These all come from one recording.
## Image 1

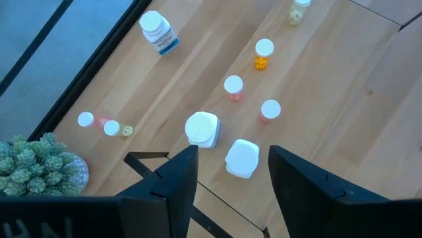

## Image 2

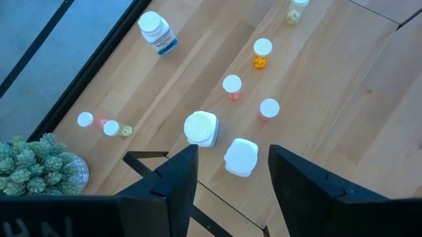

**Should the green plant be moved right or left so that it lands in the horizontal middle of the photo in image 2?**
Right

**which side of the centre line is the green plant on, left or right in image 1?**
Left

